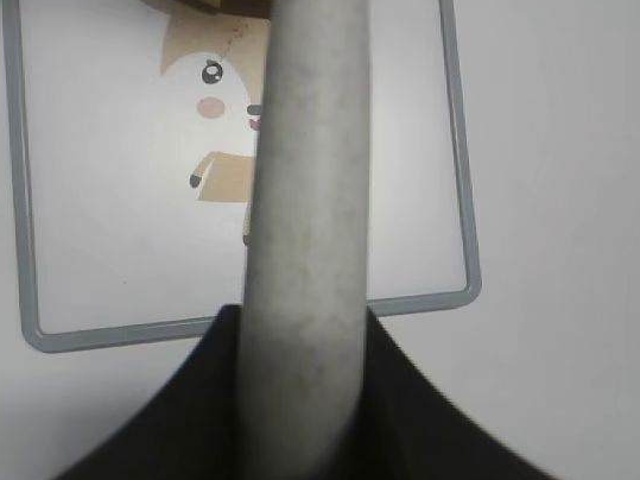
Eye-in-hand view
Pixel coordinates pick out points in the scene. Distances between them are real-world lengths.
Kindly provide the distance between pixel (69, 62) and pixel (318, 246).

24 cm

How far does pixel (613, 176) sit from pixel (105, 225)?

27 cm

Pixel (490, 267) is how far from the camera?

31 cm

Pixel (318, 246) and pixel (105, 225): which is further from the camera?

Pixel (105, 225)

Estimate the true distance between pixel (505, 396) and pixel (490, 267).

7 cm

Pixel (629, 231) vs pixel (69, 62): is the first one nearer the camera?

No

